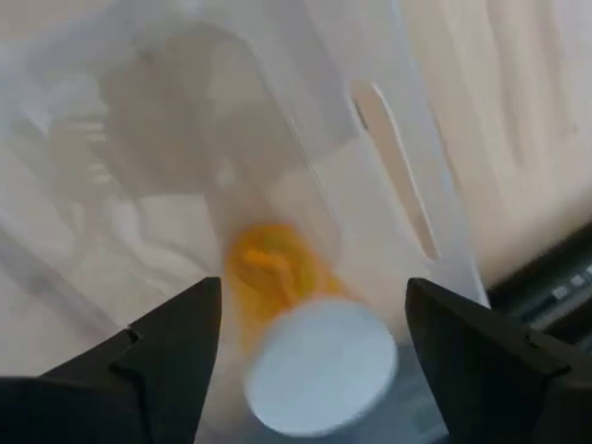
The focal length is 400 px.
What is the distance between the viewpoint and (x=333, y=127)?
0.163m

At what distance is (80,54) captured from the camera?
12.8cm

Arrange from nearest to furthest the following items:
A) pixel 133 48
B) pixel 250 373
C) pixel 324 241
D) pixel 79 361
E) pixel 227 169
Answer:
pixel 79 361
pixel 250 373
pixel 133 48
pixel 227 169
pixel 324 241

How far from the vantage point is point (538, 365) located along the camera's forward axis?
2.46 inches

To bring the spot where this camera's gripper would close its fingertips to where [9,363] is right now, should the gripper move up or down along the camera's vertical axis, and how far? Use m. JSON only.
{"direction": "down", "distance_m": 0.039}

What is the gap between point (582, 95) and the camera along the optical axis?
0.632 ft

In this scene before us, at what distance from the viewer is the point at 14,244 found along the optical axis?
0.143 m

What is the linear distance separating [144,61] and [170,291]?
3.57 inches

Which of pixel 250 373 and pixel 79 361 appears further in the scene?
pixel 250 373

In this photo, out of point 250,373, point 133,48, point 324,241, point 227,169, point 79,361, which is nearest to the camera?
point 79,361

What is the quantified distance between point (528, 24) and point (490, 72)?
0.079 ft

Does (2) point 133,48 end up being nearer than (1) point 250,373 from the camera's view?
No

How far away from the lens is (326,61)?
15.2 centimetres

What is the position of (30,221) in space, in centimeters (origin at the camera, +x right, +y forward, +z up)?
(-9.7, 14.2, 0.0)

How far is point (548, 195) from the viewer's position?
0.210 metres

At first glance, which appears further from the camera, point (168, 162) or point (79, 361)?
point (168, 162)

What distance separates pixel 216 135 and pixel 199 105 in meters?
0.012

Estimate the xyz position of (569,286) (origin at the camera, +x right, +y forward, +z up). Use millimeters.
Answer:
(148, 221, -35)

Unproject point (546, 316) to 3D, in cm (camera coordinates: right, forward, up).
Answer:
(13.7, 22.2, -5.2)

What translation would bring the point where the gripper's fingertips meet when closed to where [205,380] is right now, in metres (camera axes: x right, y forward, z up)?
(-0.027, -0.020, -0.017)

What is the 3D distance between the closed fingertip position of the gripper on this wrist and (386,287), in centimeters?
10.1

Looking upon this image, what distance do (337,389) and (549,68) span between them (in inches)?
6.62

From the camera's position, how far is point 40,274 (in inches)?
5.88

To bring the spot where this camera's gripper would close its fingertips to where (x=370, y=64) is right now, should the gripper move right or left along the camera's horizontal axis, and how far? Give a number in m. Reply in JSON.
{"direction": "right", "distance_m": 0.023}

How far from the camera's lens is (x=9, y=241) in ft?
0.465

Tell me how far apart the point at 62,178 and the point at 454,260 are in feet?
0.595

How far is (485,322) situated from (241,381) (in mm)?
146
